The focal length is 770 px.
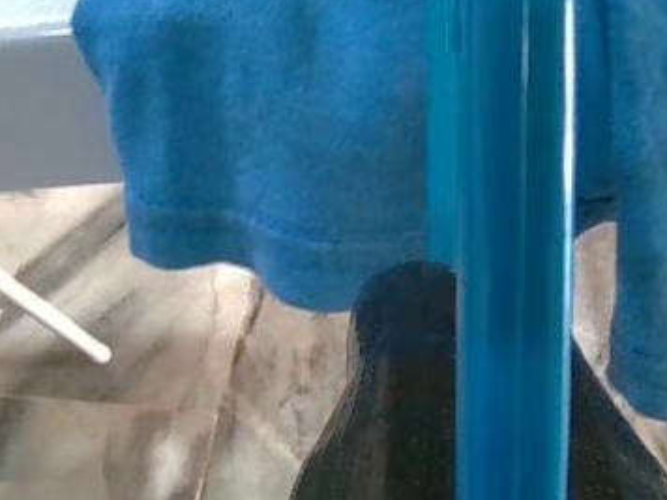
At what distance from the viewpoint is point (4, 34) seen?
15.8cm

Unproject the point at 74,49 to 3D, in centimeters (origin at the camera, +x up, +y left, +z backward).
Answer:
(4.0, 5.1, -15.8)

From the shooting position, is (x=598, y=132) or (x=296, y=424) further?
(x=296, y=424)

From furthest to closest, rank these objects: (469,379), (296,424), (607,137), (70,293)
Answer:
1. (70,293)
2. (296,424)
3. (607,137)
4. (469,379)

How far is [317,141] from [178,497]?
842 mm

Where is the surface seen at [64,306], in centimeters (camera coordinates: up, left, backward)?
(-8.2, 38.4, -113.6)

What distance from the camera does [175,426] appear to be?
3.181ft

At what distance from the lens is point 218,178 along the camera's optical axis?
153mm

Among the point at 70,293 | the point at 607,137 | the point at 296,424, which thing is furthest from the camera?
the point at 70,293

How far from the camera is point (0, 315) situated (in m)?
1.146

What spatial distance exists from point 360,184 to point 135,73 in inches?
1.88

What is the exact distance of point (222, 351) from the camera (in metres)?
1.033

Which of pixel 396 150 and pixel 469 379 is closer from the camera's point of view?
pixel 469 379

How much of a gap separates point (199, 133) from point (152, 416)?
35.05 inches

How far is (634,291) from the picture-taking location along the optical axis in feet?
0.482

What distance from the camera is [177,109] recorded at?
150 mm

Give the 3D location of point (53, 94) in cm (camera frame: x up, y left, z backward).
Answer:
(3.2, 5.7, -16.4)

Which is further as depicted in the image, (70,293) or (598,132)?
(70,293)

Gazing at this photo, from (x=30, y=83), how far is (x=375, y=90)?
0.074 meters

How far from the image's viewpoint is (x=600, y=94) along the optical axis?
0.131m

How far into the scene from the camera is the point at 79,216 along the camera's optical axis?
1.264 m

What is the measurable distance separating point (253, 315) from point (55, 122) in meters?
0.905

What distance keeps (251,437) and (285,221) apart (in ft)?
2.717
